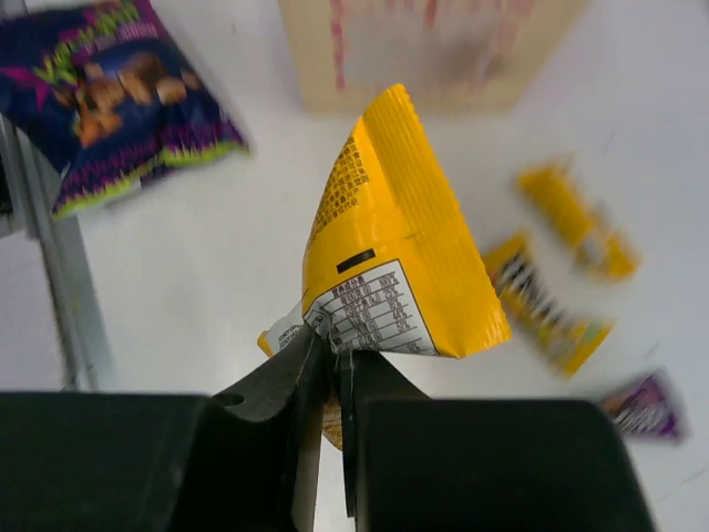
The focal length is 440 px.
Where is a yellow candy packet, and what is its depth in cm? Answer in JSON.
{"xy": [397, 283], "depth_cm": 10.4}
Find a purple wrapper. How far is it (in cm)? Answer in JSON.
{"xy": [646, 409], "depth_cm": 34.6}
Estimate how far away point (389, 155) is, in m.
0.10
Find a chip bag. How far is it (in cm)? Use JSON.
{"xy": [100, 88], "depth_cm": 35.9}
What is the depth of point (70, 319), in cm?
41.5
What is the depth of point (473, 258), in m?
0.10
